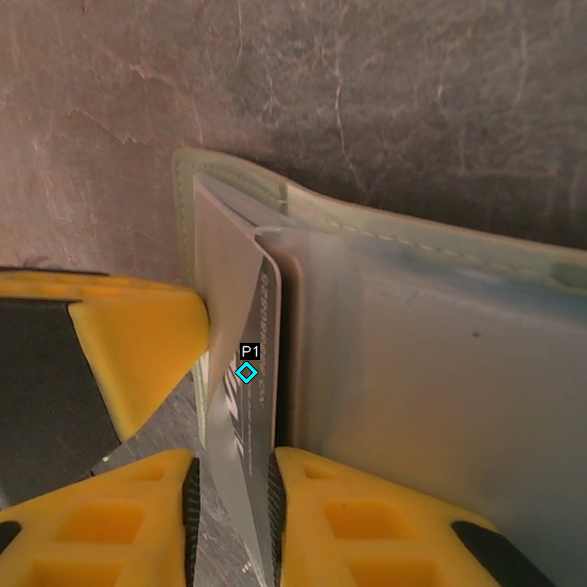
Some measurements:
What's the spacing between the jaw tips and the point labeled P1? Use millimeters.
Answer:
23 mm
